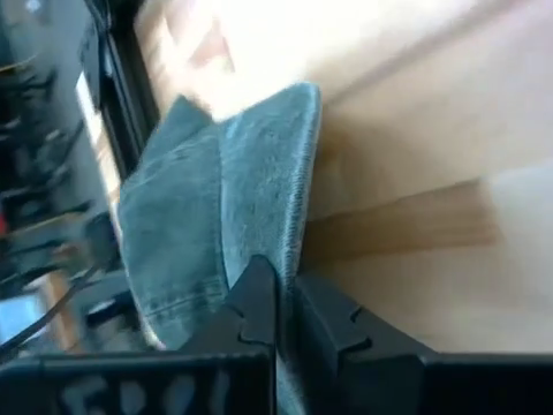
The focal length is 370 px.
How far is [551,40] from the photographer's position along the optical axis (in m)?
0.101

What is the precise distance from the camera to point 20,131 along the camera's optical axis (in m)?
3.765

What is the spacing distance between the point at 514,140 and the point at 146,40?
0.240 meters

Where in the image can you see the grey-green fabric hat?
(214,197)

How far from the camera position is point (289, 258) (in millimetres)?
98

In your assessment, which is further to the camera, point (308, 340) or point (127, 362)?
point (308, 340)

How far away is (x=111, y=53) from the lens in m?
0.276

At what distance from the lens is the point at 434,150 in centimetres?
13.0

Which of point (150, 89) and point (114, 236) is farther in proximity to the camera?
point (114, 236)

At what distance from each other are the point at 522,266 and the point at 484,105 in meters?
0.051

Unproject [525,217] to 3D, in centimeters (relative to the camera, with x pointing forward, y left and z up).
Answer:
(11.5, -7.4, -0.3)

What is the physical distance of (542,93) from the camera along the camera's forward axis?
0.105 meters

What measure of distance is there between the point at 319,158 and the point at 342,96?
0.029 metres

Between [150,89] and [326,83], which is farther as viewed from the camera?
[150,89]

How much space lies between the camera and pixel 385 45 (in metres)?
0.134

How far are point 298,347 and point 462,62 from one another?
0.098m

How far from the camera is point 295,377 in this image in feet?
0.292

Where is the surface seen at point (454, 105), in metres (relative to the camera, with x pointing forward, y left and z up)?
(0.122, -0.056, 0.032)
